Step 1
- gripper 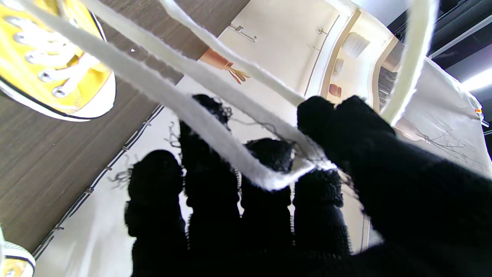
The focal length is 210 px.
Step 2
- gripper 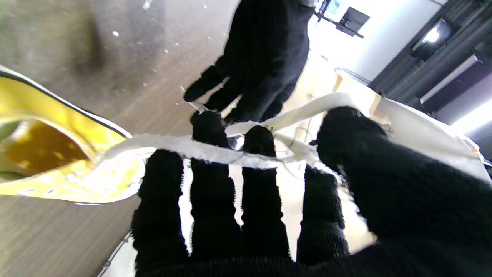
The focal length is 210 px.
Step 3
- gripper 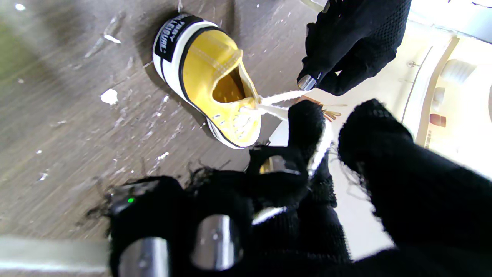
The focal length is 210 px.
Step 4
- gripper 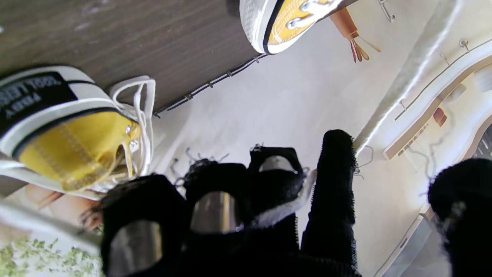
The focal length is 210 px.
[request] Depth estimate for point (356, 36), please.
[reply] 49.3 cm
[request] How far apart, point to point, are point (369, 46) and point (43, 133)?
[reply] 60.7 cm
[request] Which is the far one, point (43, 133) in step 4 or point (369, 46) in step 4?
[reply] point (369, 46) in step 4
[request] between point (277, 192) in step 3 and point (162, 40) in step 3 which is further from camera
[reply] point (162, 40) in step 3
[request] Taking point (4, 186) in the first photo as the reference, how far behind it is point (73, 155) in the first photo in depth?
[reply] 8.7 cm
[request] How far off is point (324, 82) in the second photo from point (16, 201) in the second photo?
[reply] 95.7 cm
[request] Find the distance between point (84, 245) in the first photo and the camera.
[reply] 34.3 cm
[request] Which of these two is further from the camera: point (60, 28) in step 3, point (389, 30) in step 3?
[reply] point (389, 30) in step 3
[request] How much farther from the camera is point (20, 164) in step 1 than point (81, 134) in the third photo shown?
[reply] 6.6 cm
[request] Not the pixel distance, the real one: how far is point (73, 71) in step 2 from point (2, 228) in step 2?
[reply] 15.0 cm
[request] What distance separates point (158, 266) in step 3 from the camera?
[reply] 5.8 cm
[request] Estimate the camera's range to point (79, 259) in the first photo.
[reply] 33.3 cm
